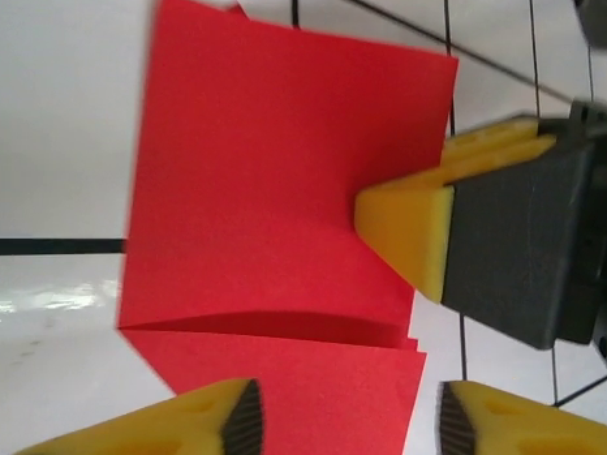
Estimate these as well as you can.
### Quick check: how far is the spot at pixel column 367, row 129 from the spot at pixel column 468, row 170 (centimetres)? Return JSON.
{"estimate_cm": 3.6}

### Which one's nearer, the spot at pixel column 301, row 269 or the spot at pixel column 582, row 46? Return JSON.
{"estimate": "spot at pixel column 301, row 269"}

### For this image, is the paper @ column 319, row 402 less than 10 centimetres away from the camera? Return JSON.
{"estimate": false}

